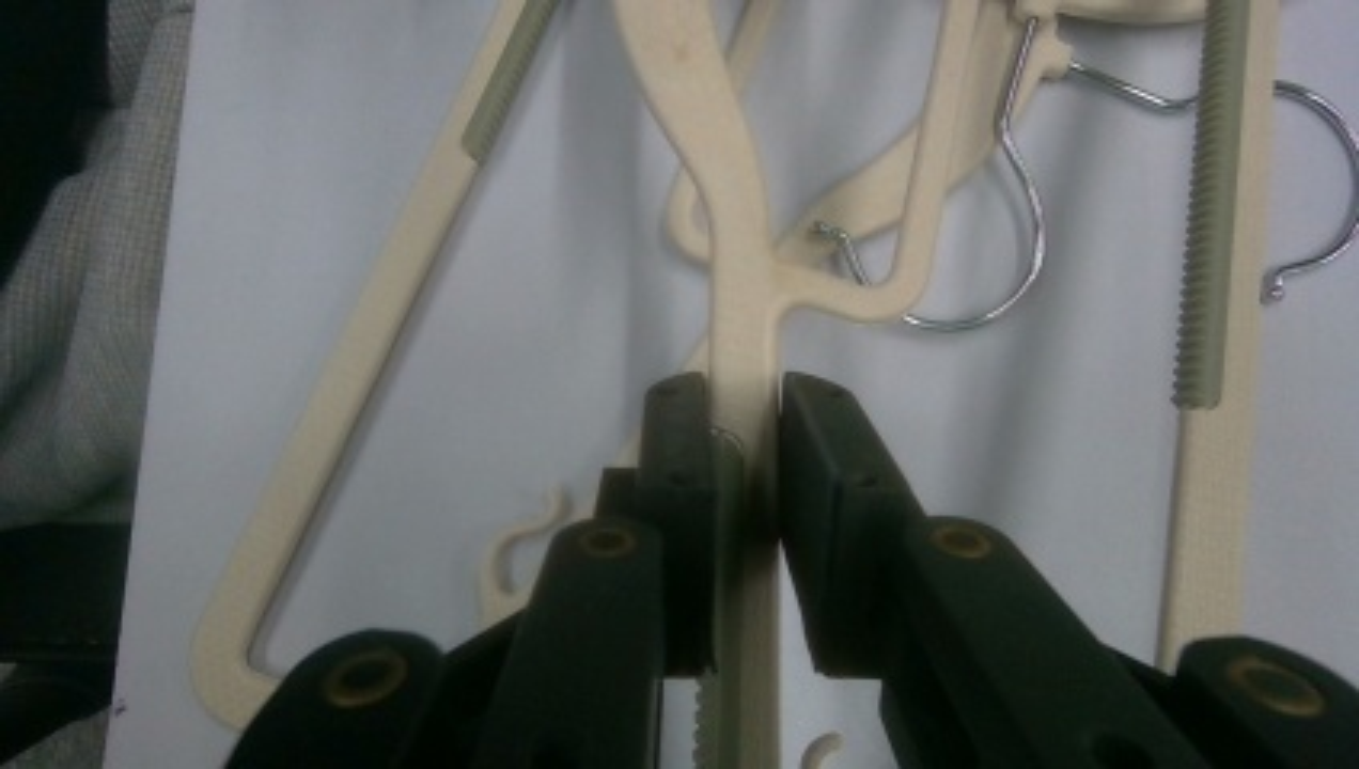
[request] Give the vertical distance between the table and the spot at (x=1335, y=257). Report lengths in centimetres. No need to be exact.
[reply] 0
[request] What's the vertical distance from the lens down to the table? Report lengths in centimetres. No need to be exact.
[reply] 16
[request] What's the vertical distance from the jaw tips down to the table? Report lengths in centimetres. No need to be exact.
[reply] 5
